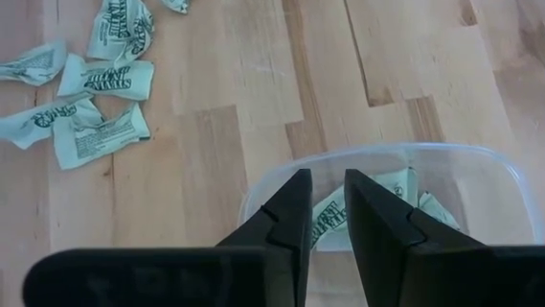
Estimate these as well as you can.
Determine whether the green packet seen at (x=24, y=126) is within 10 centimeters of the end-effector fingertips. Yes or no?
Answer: no
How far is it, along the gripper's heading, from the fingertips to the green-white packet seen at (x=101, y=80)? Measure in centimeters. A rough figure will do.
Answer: 12 centimeters
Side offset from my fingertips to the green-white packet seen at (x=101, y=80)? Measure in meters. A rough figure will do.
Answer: 0.15 meters left
